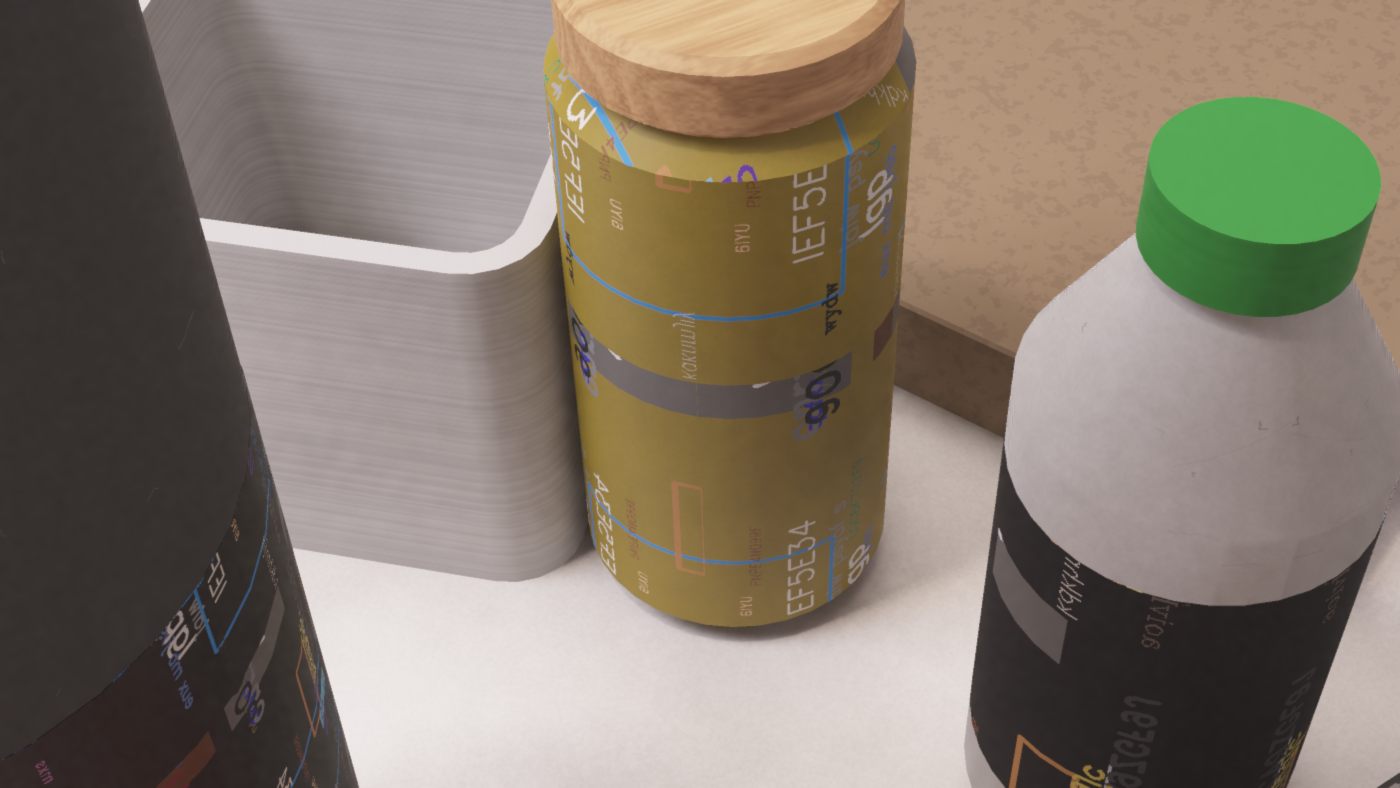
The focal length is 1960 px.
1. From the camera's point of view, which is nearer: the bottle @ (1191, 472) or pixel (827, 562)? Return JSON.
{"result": "bottle @ (1191, 472)"}
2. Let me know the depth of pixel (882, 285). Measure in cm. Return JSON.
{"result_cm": 33.0}
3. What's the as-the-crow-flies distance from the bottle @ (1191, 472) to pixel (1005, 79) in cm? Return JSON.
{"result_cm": 20.8}
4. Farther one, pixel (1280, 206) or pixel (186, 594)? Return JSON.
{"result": "pixel (1280, 206)"}
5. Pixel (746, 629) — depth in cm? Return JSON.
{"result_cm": 38.4}
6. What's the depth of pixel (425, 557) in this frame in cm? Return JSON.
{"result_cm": 39.3}
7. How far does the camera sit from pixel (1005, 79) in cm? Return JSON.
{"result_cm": 45.9}
